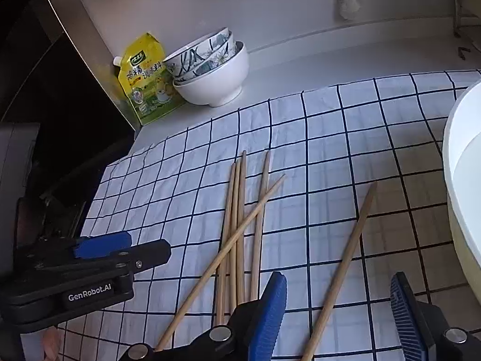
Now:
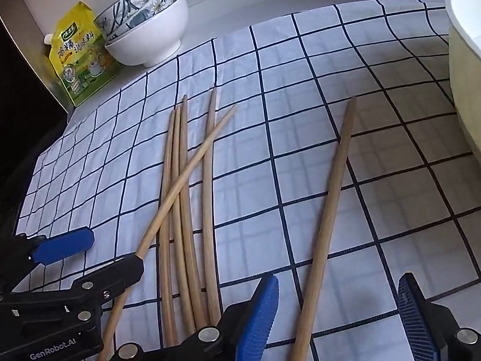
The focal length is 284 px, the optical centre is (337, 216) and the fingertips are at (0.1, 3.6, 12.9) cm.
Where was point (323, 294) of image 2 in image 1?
[326, 330]
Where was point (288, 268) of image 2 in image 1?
[306, 310]
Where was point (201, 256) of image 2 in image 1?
[248, 290]
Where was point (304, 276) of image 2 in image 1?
[316, 316]
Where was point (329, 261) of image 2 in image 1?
[334, 309]
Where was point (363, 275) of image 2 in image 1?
[355, 323]
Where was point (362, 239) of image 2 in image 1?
[359, 298]
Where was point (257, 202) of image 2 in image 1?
[292, 259]
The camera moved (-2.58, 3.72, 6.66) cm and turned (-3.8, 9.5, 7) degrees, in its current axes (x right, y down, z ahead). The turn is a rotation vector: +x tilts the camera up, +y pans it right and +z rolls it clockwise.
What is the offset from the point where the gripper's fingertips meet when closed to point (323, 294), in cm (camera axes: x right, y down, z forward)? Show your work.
In image 1: (326, 330)
Lens distortion: small
With the camera's turn undone = (326, 330) rotated by (3.8, -9.5, -7) degrees = (292, 314)
Shift in x = 292 - 323 = -31 px
Pixels from centre = 292 - 337 = -45 px
Depth = (focal length × move right - pixels from centre × move ahead) / shift = (284 × (-2.58) - (-45) × 6.66) / (-31) = (-732.72 - (-299.7)) / (-31) = -433.02 / (-31) = 14.0 cm
Right of the camera ≈ -0.7 cm
Down from the camera ≈ 4.0 cm
From the fingertips = (right, down, depth) - fingertips = (-0.7, 4.0, 14.0) - (0.1, 3.6, 12.9) = (-0.8, 0.4, 1.1) cm
Would closing now pinch that exact spot? maybe
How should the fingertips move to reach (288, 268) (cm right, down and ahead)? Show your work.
In image 1: (306, 310)
Lens distortion: too large to triangulate
Depth ≈ 15.0 cm
Right of the camera = (x - centre x) × depth / focal length = (288 - 337) × 15.0 / 284 = -2.6 cm
Down from the camera = (y - centre y) × depth / focal length = (268 - 216) × 15.0 / 284 = 2.7 cm
From the fingertips = (right, down, depth) - fingertips = (-2.6, 2.7, 15.0) - (0.1, 3.6, 12.9) = (-2.7, -0.9, 2.1) cm
Would closing now pinch that exact spot? no
